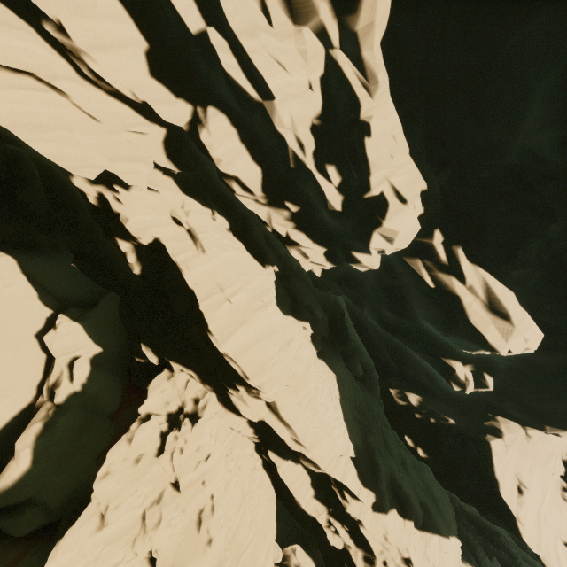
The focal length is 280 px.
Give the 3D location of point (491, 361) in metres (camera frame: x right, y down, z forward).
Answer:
(11.44, 4.32, 15.62)

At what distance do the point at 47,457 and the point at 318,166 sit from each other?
1522 centimetres

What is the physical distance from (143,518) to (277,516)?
43.9ft

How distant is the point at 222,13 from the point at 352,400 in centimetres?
2121

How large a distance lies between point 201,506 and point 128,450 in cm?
353

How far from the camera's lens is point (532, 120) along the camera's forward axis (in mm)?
12531

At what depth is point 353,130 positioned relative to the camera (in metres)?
9.65

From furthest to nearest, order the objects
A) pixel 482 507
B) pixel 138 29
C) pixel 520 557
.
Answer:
pixel 520 557, pixel 482 507, pixel 138 29

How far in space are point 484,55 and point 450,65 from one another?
1301mm

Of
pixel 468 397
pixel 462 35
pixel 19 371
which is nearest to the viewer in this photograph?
pixel 462 35

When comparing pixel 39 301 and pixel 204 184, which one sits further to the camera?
pixel 39 301

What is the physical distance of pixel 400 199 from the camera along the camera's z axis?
1077 centimetres

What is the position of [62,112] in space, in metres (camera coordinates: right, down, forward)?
(-6.16, -4.77, 7.89)

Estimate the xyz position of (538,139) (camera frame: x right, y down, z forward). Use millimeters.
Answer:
(11427, -6459, 12719)

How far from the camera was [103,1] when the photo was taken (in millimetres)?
7617

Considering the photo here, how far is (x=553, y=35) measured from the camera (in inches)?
417

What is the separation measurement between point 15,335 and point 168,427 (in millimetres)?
9109

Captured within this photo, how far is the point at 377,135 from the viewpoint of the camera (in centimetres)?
927

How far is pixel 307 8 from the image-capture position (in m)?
8.28

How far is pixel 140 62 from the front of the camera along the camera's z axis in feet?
28.1

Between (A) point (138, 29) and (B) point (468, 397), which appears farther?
(B) point (468, 397)

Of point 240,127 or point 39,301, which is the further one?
point 39,301

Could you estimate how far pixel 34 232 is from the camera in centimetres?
1622
